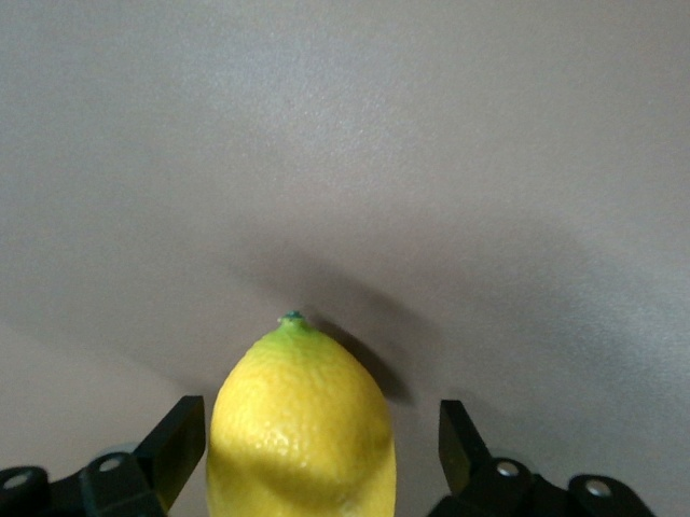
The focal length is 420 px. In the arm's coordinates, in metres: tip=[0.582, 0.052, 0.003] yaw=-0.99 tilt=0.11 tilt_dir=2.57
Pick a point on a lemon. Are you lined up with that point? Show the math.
Lemon: pixel (303, 432)
Going straight down, the gripper lands at: (322, 420)
Gap right in the image ≈ 0.002 m
Gap up in the image ≈ 0.020 m, after correcting for the viewing angle (in raw pixels, the point is below the landing spot)
Image right, in the arm's axes = (cos(yaw), sin(yaw)) = (cos(-0.99), sin(-0.99)) = (0.549, -0.836)
Image up, in the arm's axes = (-sin(yaw), cos(yaw)) = (0.836, 0.549)
Move = gap right × image right + gap up × image up = 0.002 × (0.549, -0.836) + 0.020 × (0.836, 0.549) = (0.018, 0.009) m
Goal = tip + move = (0.582, 0.052) + (0.018, 0.009) = (0.600, 0.061) m
Length of the move = √(0.018² + 0.009²) = 0.02012 m
Lined up (within 0.02 m)? 0.02012 ≥ 0.02, so no
